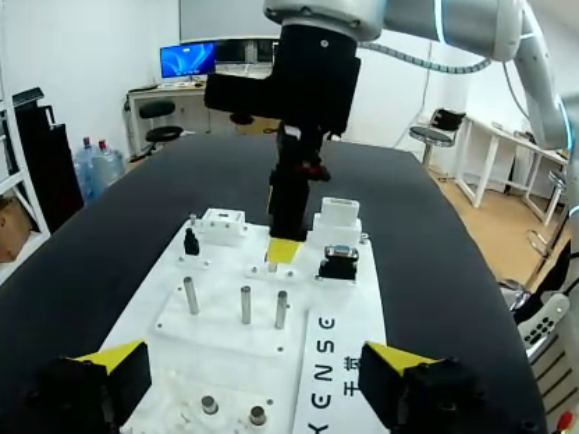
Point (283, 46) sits 19cm from the camera.
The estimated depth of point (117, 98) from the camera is 216cm.
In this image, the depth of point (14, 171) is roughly 100cm.
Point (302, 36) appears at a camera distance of 19cm.
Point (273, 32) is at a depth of 274cm.
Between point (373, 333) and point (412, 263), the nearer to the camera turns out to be point (373, 333).
